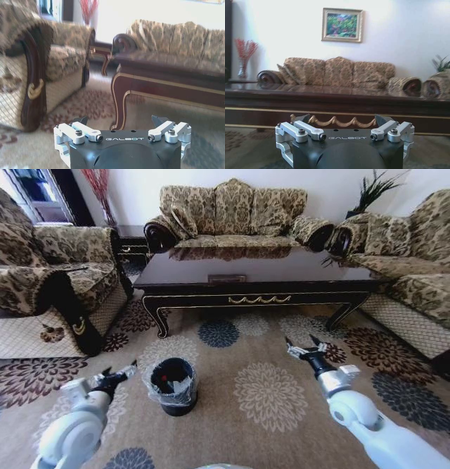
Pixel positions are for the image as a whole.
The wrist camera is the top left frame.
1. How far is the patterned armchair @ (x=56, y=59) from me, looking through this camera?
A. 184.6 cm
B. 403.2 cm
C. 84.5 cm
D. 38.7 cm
C
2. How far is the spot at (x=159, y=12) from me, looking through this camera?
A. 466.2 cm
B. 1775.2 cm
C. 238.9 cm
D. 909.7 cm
C
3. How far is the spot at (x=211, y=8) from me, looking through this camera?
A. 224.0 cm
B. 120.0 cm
A
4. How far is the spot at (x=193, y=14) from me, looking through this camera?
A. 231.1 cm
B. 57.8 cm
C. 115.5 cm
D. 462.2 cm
A
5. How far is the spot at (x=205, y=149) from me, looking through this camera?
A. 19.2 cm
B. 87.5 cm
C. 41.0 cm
B
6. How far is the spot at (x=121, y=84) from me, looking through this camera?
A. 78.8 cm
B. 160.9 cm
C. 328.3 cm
A
